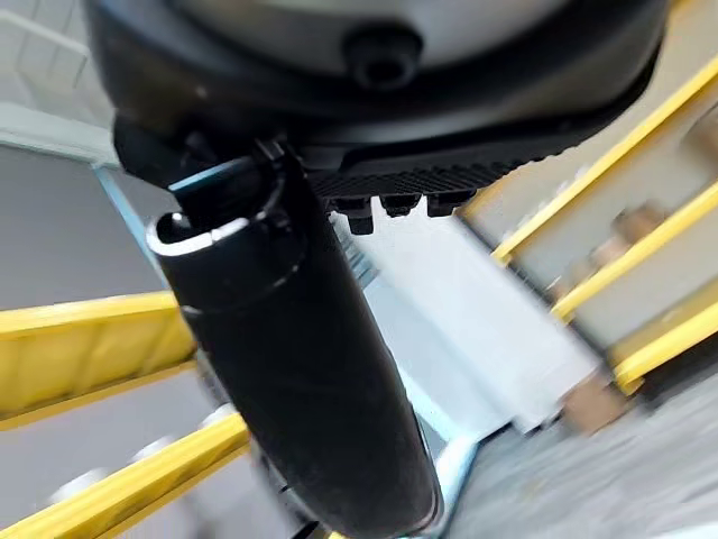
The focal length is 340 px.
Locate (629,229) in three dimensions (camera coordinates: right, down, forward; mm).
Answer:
(1139, -216, 1421)

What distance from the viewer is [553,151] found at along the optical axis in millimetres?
69

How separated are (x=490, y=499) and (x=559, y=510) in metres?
0.483

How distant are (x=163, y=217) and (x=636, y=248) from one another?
66.70 inches

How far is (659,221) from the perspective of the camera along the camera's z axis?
1342 mm

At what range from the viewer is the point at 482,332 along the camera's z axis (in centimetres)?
195.9

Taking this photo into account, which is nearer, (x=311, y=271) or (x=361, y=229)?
(x=311, y=271)

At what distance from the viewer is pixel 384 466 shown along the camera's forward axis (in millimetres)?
95

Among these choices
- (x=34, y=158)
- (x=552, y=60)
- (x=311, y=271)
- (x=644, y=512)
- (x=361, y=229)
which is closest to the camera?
(x=552, y=60)

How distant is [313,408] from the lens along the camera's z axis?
80 mm

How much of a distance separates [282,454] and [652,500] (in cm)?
137.7

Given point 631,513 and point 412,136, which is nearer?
point 412,136

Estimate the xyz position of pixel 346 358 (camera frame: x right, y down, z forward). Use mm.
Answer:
(-3, 18, 78)

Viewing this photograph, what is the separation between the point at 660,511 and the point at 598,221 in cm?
120.4

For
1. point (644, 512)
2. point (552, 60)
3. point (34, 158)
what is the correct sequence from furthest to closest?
1. point (34, 158)
2. point (644, 512)
3. point (552, 60)

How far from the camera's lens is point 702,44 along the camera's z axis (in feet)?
4.376

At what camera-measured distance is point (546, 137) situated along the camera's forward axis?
6.3 cm

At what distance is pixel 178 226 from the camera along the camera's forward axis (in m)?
0.066

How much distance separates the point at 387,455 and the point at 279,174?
78 millimetres

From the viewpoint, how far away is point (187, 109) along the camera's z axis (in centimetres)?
5.5

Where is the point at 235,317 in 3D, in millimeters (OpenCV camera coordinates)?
(-24, 7, 67)

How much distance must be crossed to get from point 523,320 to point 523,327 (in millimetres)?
38

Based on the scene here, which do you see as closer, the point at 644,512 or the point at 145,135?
the point at 145,135
